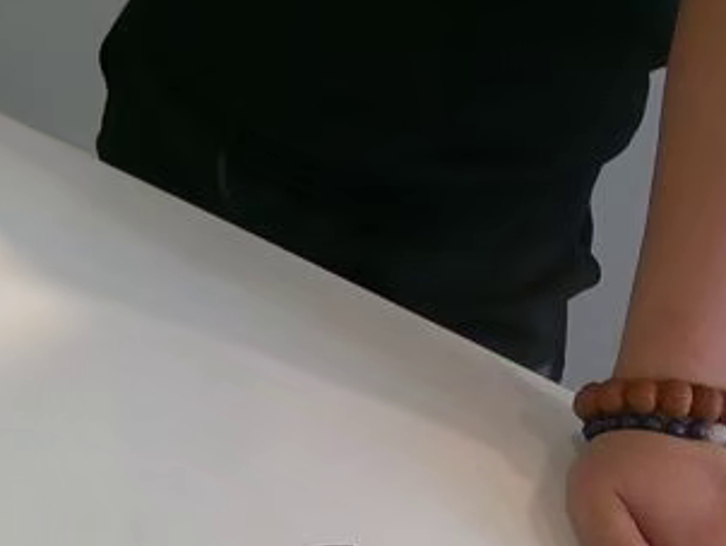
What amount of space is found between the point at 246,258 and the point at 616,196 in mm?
844

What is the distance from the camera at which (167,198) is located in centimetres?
52.7

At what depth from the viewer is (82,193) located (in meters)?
0.500

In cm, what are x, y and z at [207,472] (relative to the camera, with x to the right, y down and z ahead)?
(-5.2, 6.8, 32.5)

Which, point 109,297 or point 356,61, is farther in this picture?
point 356,61

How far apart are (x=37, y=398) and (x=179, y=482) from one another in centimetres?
6.0

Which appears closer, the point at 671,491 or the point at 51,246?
the point at 671,491

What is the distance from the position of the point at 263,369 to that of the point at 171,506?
0.108 meters

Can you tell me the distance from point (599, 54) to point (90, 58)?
116.1cm

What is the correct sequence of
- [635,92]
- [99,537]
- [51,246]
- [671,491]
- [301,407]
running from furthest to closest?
[635,92] → [51,246] → [301,407] → [671,491] → [99,537]

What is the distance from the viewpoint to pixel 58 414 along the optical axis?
13.08 inches

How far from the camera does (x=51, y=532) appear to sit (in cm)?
26.8

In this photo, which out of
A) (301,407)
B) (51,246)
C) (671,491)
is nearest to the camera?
(671,491)

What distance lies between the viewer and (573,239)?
61.9 cm

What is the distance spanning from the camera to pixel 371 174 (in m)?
0.536

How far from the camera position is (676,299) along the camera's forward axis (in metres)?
0.361

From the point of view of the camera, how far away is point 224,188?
586 millimetres

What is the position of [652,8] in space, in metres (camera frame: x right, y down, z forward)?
(0.153, -0.139, 0.492)

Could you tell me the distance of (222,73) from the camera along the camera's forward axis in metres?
0.543

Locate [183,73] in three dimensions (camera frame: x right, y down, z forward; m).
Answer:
(-0.100, -0.113, 0.564)

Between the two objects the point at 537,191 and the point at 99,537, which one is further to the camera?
the point at 537,191

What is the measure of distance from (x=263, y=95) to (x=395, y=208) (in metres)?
0.096

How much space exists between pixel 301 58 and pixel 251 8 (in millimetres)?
36
